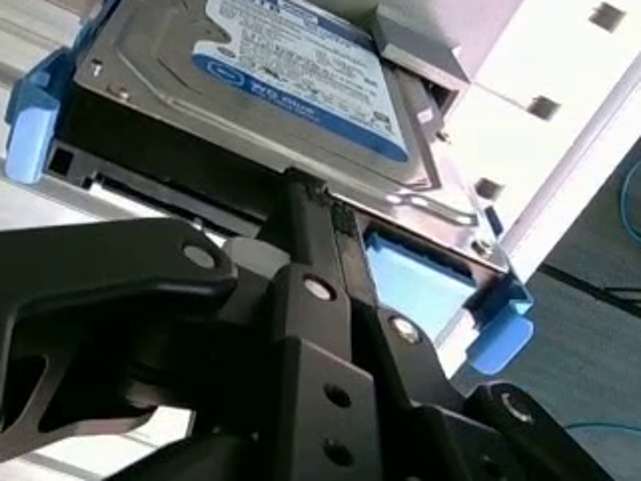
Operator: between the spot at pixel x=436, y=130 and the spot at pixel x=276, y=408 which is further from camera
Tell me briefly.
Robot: That's the spot at pixel x=436, y=130.
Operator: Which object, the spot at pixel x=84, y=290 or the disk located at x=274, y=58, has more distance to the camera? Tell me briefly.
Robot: The disk located at x=274, y=58 is further away.
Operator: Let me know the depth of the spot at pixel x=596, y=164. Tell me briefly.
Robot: It's 338 mm away.
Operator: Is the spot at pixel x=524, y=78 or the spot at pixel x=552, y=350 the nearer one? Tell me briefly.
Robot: The spot at pixel x=524, y=78 is in front.
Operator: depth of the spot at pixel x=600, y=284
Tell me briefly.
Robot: Around 1373 mm.
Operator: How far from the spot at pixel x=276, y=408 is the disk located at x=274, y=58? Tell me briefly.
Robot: That's roughly 147 mm.
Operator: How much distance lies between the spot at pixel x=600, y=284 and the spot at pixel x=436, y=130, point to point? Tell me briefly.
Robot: That's roughly 1225 mm.
